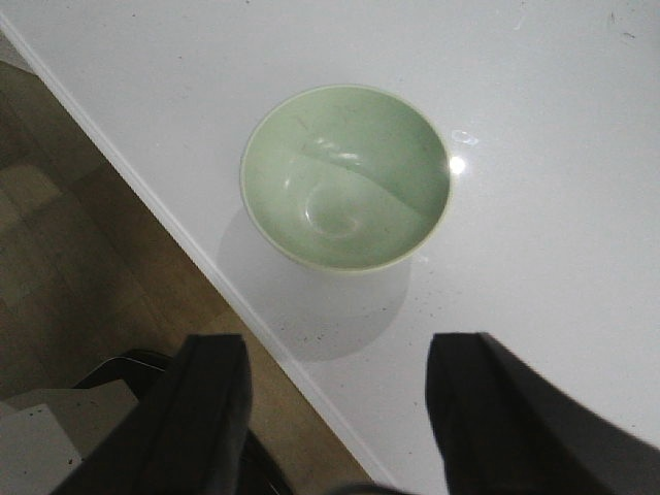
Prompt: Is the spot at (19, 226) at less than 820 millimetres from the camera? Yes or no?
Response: no

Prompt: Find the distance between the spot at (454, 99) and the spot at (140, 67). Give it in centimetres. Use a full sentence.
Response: From the spot at (454, 99) to the spot at (140, 67) it is 25.7 centimetres.

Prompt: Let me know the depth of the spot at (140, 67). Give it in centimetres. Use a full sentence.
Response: Relative to the camera, the spot at (140, 67) sits at a depth of 41.8 centimetres.

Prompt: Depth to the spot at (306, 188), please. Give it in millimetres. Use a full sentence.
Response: From the viewpoint of this photo, the spot at (306, 188) is 362 millimetres away.

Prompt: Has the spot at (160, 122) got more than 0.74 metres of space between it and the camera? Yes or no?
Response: no

